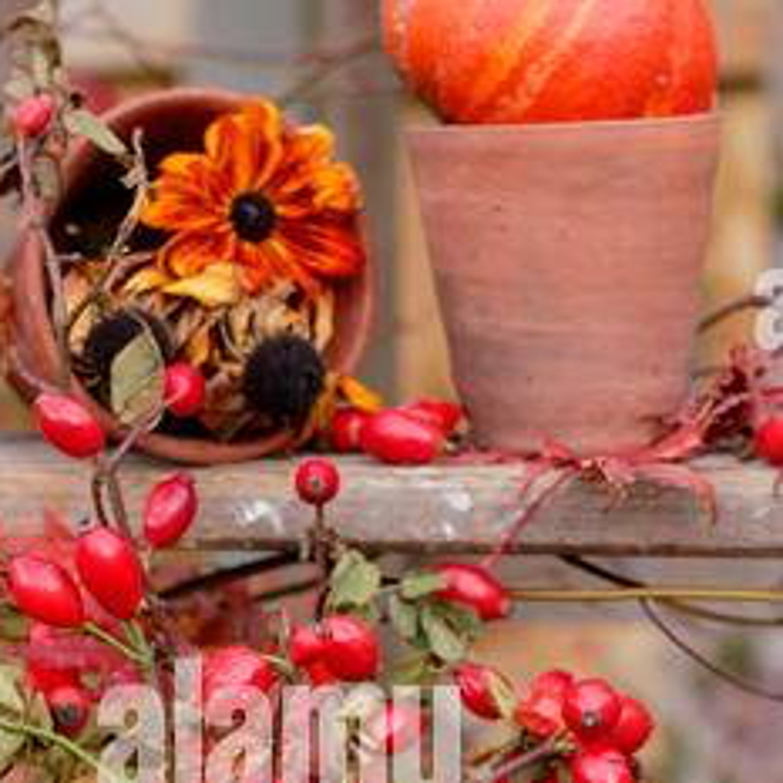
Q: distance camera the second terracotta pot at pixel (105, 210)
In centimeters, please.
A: 130 centimeters.
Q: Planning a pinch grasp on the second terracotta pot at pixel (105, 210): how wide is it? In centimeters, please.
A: 12 centimeters.
